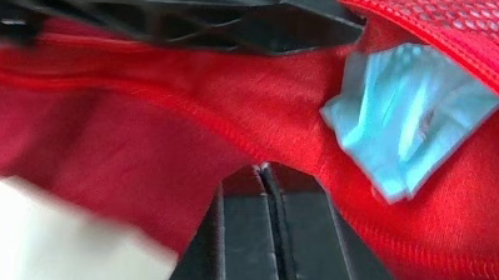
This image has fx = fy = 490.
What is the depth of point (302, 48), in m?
0.120
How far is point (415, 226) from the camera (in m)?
0.115
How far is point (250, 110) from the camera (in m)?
0.135
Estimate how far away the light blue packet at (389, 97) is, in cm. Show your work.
True size ≈ 3.6 cm
Edge pixels: (349, 58), (449, 156)
Size in pixels = √((449 - 349)² + (156 - 58)²) = 140 px
Depth = focal length × true size / size in pixels = 490 × 3.6 / 140 = 12.6 cm
